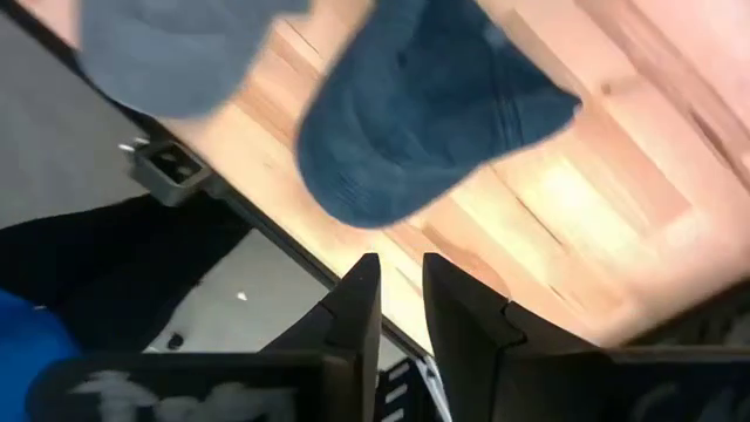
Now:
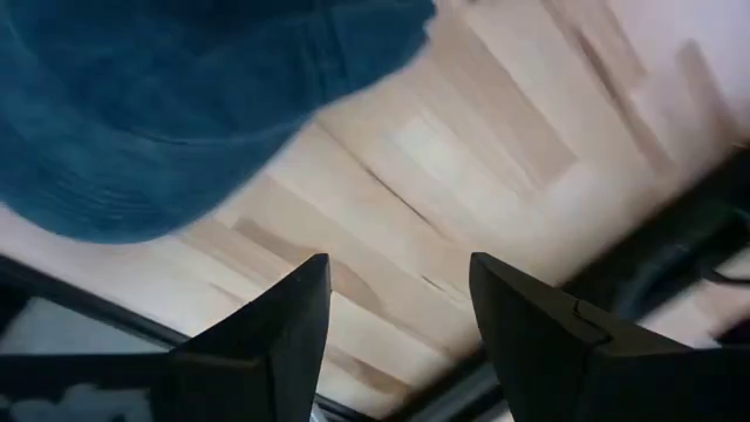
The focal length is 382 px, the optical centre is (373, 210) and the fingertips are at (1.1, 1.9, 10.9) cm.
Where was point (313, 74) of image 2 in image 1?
[498, 138]
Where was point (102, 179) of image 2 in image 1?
[369, 187]
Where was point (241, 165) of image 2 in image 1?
[440, 189]
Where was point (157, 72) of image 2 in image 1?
[414, 129]
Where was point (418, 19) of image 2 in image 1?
[569, 105]
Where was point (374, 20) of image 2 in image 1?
[541, 106]
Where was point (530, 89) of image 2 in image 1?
[649, 150]
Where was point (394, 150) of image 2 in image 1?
[542, 190]
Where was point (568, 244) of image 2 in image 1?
[683, 277]
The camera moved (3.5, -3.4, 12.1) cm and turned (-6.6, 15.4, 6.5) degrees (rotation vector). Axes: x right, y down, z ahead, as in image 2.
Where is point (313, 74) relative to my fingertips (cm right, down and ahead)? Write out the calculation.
Same point in image 1: (498, 138)
Lens distortion: small
With the camera's turn undone = (498, 138) rotated by (6.6, -15.4, -6.5) degrees = (382, 88)
Shift in x = 382 - 313 = 69 px
Pixels from centre = 382 - 373 = 9 px
Depth = (focal length · move right - pixels from centre · move ahead) / shift = (382 · 3.5 - 9 · 12.1) / 69 = (1337 - 108.9) / 69 = 1228.1 / 69 = 17.8 cm
Right of the camera = (x - centre x) · depth / focal length = (313 - 373) · 17.8 / 382 = -2.8 cm
Down from the camera = (y - centre y) · depth / focal length = (74 - 210) · 17.8 / 382 = -6.3 cm
Offset = (right, down, depth) - fingertips = (-2.8, -6.3, 17.8) - (1.1, 1.9, 10.9) = (-3.9, -8.2, 6.9) cm
Between the fingers? no
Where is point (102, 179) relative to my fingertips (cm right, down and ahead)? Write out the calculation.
Same point in image 1: (369, 187)
Lens distortion: small
With the camera's turn undone = (369, 187) rotated by (6.6, -15.4, -6.5) degrees = (257, 147)
Shift in x = 257 - 102 = 155 px
Pixels from centre = 257 - 373 = -116 px
Depth = (focal length · move right - pixels from centre · move ahead) / shift = (382 · 3.5 - (-116) · 12.1) / 155 = (1337 - (-1403.6)) / 155 = 2740.6 / 155 = 17.7 cm
Right of the camera ≈ -12.8 cm
Down from the camera ≈ -1.4 cm
Offset = (right, down, depth) - fingertips = (-12.8, -1.4, 17.7) - (1.1, 1.9, 10.9) = (-13.9, -3.3, 6.8) cm
Between the fingers? no
